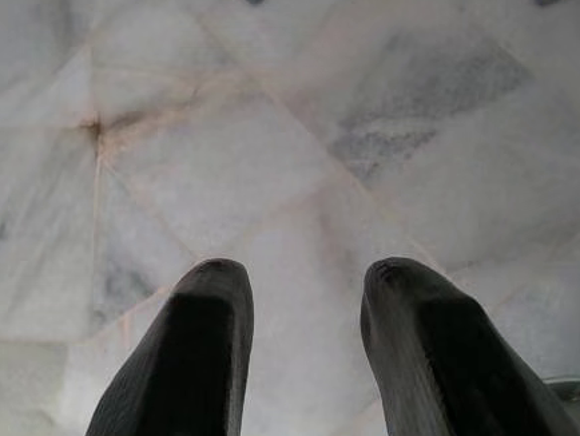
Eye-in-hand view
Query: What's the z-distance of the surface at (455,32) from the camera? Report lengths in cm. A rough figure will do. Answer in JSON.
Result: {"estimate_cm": 74}
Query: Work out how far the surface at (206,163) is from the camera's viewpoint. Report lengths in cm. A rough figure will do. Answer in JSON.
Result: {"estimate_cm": 77}
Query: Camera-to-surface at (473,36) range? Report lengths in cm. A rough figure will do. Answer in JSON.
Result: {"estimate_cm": 74}
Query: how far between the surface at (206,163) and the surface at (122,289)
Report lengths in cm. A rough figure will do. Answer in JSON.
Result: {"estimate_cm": 22}
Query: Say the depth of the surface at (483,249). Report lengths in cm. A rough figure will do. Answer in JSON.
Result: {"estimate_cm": 68}
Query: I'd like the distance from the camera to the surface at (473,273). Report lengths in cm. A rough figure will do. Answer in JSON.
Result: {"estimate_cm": 68}
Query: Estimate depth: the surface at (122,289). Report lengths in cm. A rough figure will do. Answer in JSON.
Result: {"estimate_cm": 76}
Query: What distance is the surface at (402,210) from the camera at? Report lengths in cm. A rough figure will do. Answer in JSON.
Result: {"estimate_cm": 71}
